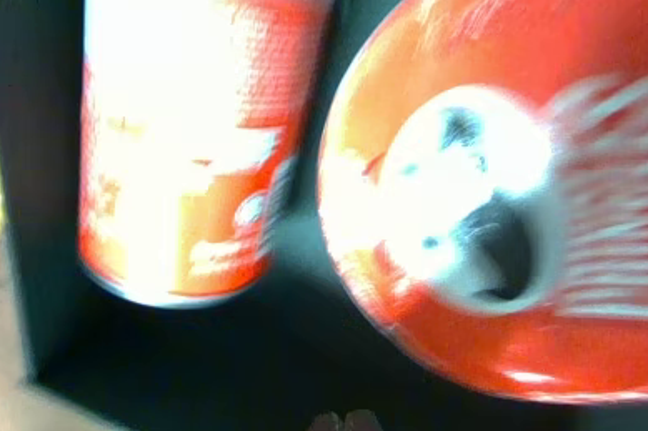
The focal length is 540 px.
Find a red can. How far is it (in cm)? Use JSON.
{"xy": [205, 24], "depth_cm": 12.8}
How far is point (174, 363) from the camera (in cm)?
22.2
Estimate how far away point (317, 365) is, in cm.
24.0
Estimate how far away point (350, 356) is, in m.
0.24
